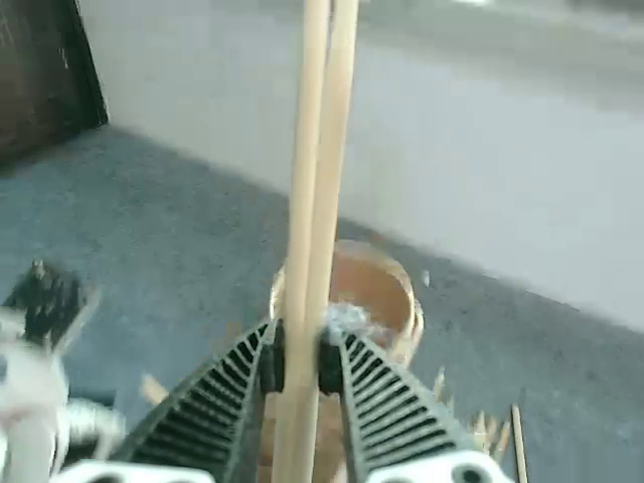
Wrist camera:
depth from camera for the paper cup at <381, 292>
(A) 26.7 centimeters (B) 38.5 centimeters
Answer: A
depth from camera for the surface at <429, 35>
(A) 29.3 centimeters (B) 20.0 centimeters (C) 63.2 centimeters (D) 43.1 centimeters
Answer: D
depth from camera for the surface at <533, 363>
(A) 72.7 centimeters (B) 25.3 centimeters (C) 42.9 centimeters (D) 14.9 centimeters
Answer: C
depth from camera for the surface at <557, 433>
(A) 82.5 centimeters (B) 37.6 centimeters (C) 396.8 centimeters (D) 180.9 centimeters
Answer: B
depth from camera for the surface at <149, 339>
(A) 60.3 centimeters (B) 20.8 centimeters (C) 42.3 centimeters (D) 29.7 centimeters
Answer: C
